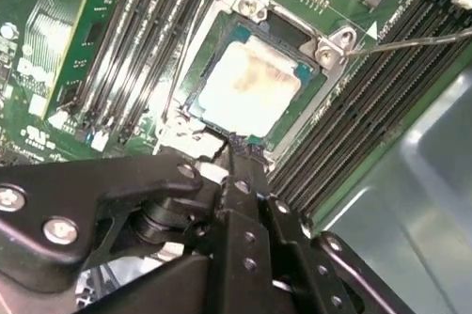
Prompt: Which side of the image would the metal cpu cover located at (253, 84) move toward on its way to the motherboard located at (87, 58), the left or the right?
Response: left

Prompt: In terms of width, is the metal cpu cover located at (253, 84) smaller than 110 mm?
Response: yes

